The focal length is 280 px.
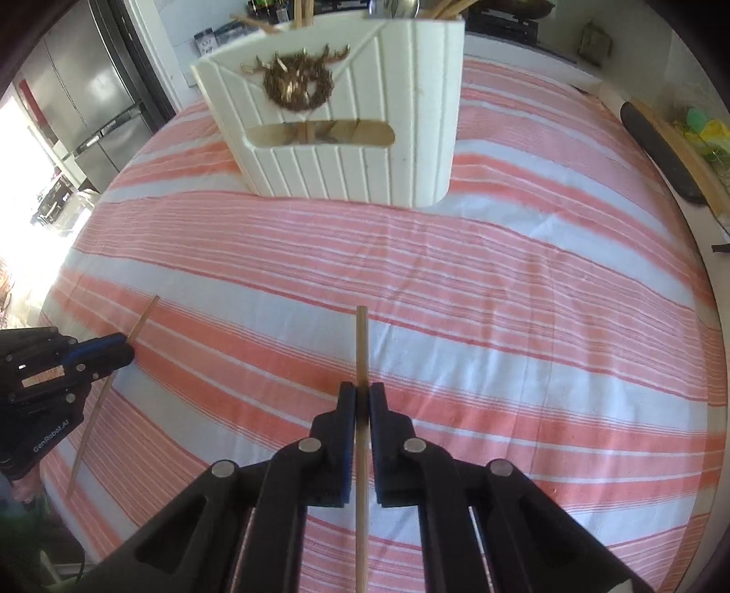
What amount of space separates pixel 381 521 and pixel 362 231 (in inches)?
6.41

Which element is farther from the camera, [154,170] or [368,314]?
[154,170]

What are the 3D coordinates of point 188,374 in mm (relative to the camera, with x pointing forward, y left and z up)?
(145, 104, -36)

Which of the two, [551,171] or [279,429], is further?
[551,171]

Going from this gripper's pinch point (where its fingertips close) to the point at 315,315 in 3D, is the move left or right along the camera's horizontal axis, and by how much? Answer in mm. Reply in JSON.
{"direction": "left", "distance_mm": 25}

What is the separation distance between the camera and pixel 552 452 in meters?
0.11

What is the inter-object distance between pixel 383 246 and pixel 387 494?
134mm

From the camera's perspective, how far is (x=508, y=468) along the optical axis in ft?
0.20

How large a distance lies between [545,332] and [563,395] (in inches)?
1.46

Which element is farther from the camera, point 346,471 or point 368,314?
point 368,314

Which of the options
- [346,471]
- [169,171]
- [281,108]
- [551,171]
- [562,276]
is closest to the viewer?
[346,471]

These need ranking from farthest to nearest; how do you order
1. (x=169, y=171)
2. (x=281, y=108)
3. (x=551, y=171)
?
1. (x=169, y=171)
2. (x=551, y=171)
3. (x=281, y=108)

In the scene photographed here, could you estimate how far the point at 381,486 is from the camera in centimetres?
6.6

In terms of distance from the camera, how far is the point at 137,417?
5.37 inches

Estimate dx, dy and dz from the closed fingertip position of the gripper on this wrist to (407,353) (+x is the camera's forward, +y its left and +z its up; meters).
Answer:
(0.009, -0.023, 0.018)

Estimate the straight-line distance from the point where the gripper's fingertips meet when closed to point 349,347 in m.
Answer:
0.03

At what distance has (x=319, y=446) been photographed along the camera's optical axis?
0.08 meters

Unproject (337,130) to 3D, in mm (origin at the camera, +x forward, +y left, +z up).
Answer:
(130, 12, 102)

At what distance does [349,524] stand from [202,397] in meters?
0.10

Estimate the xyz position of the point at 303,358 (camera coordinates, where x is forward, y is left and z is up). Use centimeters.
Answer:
(14.2, 2.9, -2.2)

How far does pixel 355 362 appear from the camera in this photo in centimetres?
13.9

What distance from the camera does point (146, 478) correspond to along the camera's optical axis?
0.388 ft

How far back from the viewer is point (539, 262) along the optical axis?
14.9 centimetres

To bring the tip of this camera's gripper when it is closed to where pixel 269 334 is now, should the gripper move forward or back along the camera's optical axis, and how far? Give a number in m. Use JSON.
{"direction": "forward", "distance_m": 0.021}

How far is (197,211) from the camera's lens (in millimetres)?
204

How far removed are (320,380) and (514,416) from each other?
10.0 centimetres

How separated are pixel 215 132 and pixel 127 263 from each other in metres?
0.20
